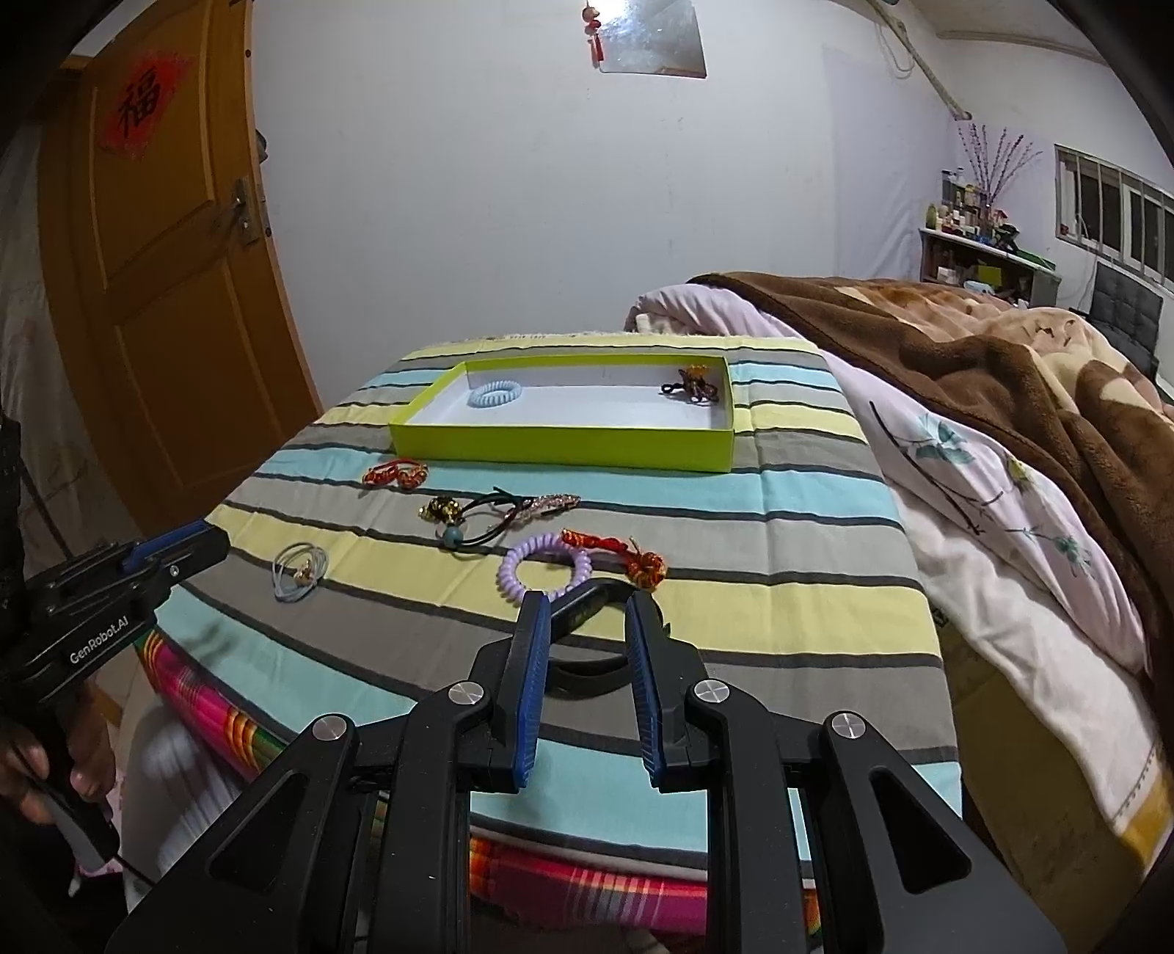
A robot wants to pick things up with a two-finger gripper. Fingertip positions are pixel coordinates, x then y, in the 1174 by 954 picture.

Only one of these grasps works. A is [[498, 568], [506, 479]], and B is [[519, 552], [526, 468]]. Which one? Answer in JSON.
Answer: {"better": "A", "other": "slips"}

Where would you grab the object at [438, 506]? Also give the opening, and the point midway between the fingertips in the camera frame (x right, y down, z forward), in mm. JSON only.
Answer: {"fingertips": [[469, 558], [509, 487]], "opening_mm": 72, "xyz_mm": [-61, 17, 289]}

